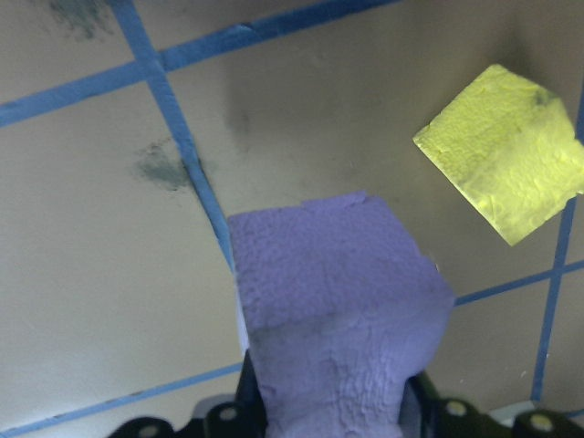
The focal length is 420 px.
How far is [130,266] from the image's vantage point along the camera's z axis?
0.889 feet

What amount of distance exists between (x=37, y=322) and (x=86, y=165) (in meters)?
0.129

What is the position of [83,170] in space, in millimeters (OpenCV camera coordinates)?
(-116, -25, 230)

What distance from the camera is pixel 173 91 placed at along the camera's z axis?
0.703ft

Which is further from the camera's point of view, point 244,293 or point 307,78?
point 307,78

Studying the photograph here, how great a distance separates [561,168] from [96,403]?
0.366 metres

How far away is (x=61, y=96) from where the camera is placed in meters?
0.207

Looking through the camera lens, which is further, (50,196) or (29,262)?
(29,262)

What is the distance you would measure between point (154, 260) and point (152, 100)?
10.5 centimetres

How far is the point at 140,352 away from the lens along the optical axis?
316mm

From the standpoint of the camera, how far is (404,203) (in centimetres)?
27.9

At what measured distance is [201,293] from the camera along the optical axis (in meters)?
0.293

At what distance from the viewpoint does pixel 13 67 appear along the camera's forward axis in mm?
196

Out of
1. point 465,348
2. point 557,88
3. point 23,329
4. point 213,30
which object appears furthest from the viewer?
point 465,348

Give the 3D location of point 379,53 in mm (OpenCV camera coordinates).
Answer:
(43, -85, 221)

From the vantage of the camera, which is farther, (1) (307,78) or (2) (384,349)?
(1) (307,78)

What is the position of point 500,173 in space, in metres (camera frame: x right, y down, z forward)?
(0.099, -0.021, 0.205)

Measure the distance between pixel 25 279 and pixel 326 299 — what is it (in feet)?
0.773

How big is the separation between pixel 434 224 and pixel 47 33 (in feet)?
0.818

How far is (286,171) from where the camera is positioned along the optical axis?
25.1 centimetres

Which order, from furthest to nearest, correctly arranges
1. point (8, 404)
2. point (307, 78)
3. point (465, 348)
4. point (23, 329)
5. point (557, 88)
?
point (465, 348) → point (8, 404) → point (23, 329) → point (557, 88) → point (307, 78)

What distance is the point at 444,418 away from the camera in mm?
107

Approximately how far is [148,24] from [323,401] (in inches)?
7.01
